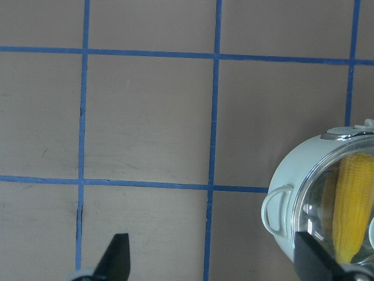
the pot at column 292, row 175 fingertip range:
27.5 centimetres
